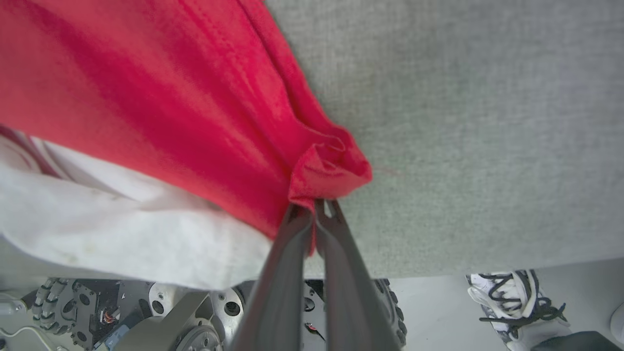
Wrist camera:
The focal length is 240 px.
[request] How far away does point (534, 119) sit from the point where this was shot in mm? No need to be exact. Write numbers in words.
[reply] eighty-one millimetres
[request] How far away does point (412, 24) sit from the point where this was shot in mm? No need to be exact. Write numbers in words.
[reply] seventy-six millimetres
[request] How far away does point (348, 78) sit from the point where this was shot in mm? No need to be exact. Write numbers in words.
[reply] eighty-four millimetres
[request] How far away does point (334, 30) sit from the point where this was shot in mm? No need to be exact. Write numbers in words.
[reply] seventy-nine millimetres
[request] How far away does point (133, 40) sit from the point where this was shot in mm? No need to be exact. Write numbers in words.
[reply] eighty-four millimetres
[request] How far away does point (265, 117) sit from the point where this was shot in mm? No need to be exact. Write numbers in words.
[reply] eighty-nine millimetres
